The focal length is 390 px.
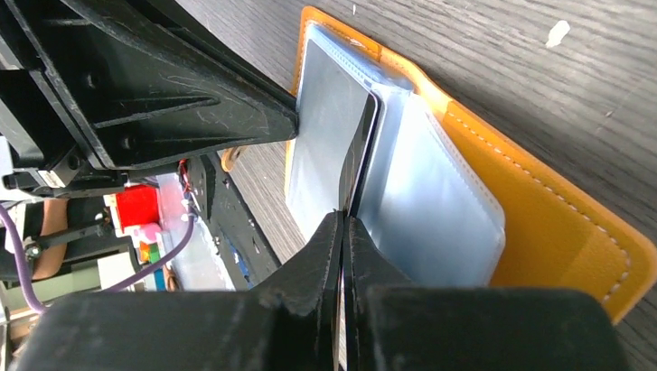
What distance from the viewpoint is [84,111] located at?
149 millimetres

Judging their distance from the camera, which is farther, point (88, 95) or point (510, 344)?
point (88, 95)

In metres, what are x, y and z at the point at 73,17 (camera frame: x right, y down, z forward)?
(-0.084, -0.056, 0.132)

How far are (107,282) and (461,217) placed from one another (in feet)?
14.868

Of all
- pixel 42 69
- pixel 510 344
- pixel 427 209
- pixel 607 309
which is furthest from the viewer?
pixel 42 69

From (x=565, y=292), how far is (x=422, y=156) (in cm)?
8.3

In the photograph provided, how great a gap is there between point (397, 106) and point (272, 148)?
13.3cm

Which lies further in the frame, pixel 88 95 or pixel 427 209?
pixel 88 95

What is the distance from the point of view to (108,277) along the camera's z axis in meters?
3.969

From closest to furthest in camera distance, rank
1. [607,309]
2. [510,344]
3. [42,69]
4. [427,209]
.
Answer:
[510,344], [607,309], [427,209], [42,69]

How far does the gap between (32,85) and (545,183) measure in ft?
0.563

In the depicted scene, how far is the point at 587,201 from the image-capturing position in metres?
0.081

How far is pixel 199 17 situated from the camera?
0.325 metres

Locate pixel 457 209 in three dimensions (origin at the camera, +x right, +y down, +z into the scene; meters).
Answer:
(0.035, 0.007, 0.104)

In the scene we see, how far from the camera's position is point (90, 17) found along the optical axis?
12.7 cm

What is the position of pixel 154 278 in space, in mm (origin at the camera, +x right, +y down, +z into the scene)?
(-401, 215, 923)

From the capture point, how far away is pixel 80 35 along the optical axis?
139mm

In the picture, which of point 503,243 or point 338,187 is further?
point 338,187

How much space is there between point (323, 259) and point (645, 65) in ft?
0.258

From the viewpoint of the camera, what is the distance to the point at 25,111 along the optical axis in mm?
144

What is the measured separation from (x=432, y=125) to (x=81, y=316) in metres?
0.096

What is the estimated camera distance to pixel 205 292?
35mm

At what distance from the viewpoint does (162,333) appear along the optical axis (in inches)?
1.28
